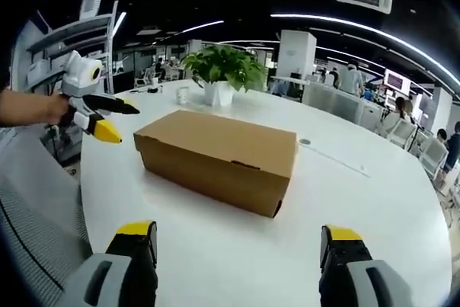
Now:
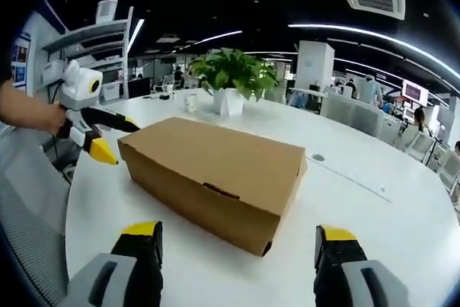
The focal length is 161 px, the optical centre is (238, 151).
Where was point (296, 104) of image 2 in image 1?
[278, 92]
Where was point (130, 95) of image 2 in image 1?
[115, 90]
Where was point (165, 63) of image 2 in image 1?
[145, 55]
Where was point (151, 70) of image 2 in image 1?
[131, 63]
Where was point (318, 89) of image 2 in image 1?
[300, 77]
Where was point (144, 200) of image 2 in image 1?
[164, 186]
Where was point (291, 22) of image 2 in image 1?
[273, 12]
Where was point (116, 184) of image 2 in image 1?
[132, 175]
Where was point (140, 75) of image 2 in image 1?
[121, 69]
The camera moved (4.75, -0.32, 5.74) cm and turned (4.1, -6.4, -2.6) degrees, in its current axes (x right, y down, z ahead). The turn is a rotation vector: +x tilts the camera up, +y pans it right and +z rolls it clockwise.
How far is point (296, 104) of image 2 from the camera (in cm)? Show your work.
Match in image 1: (278, 92)
Lens distortion: small
Corrected for the turn = (278, 92) rotated by (-4.1, 6.4, 2.6) degrees = (299, 105)
Parallax in x = 299 - 296 = 3 px, too small to triangulate
Depth ≈ 415.5 cm
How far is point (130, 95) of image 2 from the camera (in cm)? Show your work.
Match in image 1: (115, 90)
Lens distortion: too large to triangulate
Depth ≈ 200.5 cm
